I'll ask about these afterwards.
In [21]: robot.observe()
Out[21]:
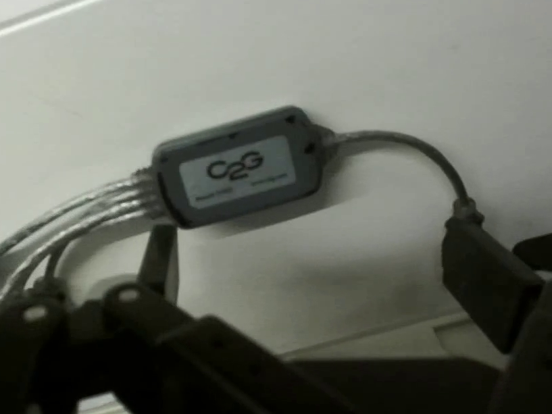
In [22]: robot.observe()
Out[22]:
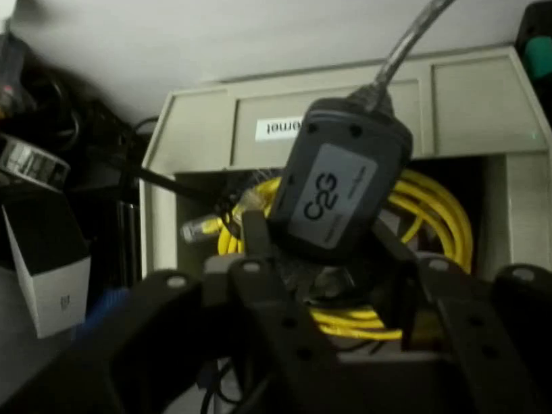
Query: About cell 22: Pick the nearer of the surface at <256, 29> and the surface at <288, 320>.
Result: The surface at <288, 320>
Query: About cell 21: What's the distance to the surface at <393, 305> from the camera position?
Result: About 9.3 inches
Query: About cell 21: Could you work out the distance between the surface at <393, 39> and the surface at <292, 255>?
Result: About 3.7 inches
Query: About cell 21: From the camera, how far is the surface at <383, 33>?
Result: About 6.4 inches
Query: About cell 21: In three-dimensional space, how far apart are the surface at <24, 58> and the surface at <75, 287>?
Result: About 3.8 inches
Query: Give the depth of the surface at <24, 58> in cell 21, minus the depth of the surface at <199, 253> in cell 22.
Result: -6.4 inches
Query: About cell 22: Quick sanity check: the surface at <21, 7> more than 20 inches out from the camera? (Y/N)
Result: N
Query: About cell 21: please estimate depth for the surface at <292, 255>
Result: About 8.3 inches
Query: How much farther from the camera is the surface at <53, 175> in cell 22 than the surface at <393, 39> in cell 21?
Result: 7.2 inches
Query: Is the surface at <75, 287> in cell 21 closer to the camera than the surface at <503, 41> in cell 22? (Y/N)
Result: Y
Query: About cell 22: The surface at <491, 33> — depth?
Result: About 11.9 inches
